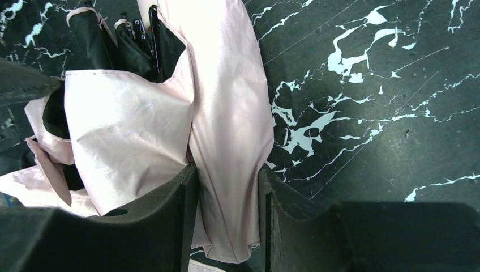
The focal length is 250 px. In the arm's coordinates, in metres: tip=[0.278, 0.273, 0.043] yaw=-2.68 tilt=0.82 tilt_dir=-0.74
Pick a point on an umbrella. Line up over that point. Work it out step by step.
Umbrella: at (226, 102)
Where the gripper would land: (227, 167)
Offset right in the picture ≈ 0.009 m
Offset up in the picture ≈ 0.038 m
Picture right, in the arm's axes = (cos(yaw), sin(yaw)) = (cos(-2.68), sin(-2.68)) = (-0.895, -0.445)
Picture up, in the arm's axes = (-sin(yaw), cos(yaw)) = (0.445, -0.895)
Move = offset right × picture right + offset up × picture up = 0.009 × (-0.895, -0.445) + 0.038 × (0.445, -0.895) = (0.009, -0.038) m
New position = tip + move = (0.278, 0.273) + (0.009, -0.038) = (0.287, 0.235) m
Length of the move = √(0.009² + (-0.038)²) = 0.039 m
Lined up already (within 0.02 m)? 0.039 ≥ 0.02, so no
